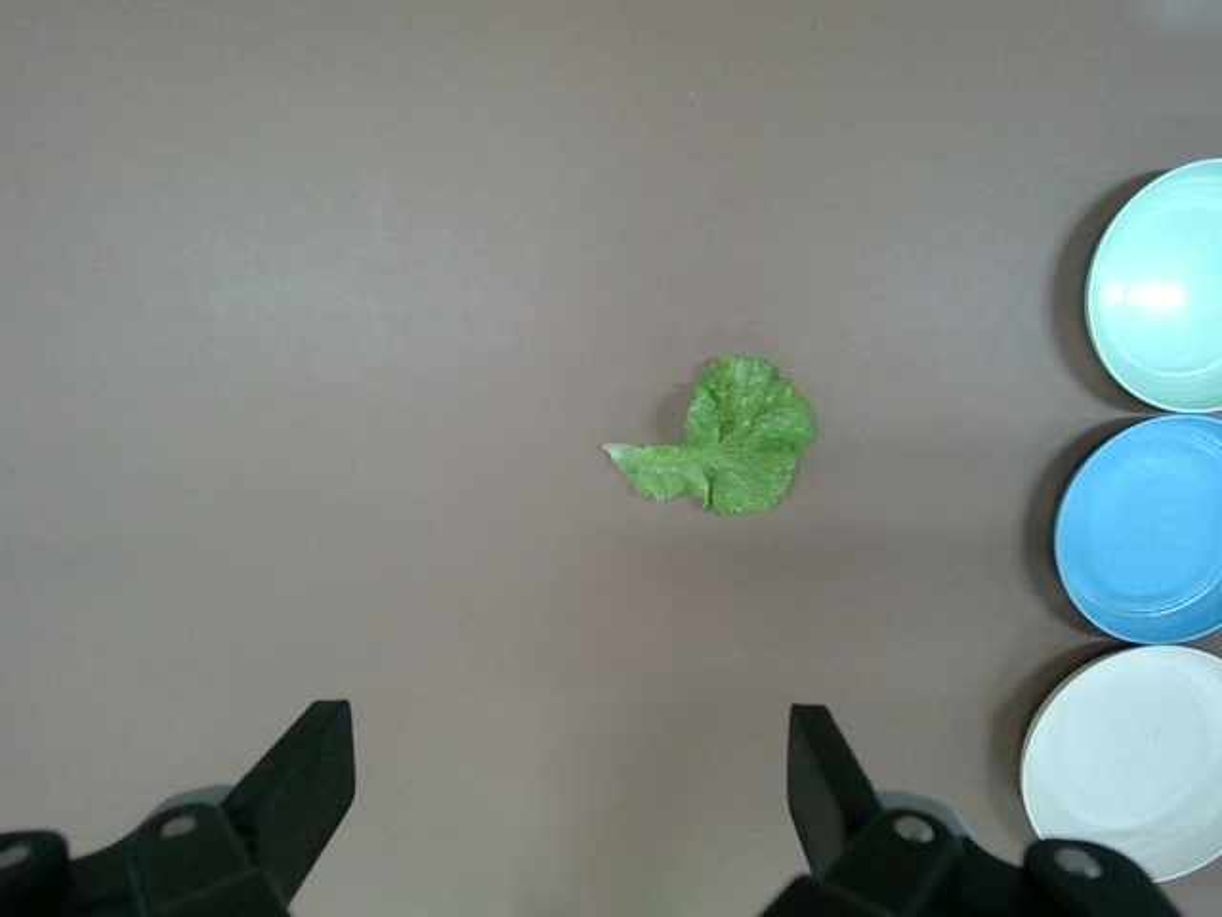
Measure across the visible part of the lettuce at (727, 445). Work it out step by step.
Real size ≈ 14.3 cm
Opposite edges: (658, 499), (797, 392)
Apparent size = sqrt((797 - 658)^2 + (499 - 392)^2) = 175 px
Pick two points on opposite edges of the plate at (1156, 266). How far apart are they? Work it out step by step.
Real size ≈ 17.5 cm
Opposite edges: (1154, 182), (1154, 404)
Apparent size = 404 - 182 = 222 px
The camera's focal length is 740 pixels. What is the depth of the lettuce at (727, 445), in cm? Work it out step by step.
Distance = focal length * real size / apparent size = 740 * 14.3 / 175 = 60.5 cm
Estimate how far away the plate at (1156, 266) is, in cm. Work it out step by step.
Distance = focal length * real size / apparent size = 740 * 17.5 / 222 = 58.3 cm
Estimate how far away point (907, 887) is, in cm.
9.1
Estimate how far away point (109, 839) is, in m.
0.65
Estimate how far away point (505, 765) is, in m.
0.65
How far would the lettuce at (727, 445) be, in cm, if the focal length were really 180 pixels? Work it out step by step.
Distance = focal length * real size / apparent size = 180 * 14.3 / 175 = 14.7 cm
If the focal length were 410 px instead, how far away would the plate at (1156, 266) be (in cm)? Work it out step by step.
Distance = focal length * real size / apparent size = 410 * 17.5 / 222 = 32.3 cm
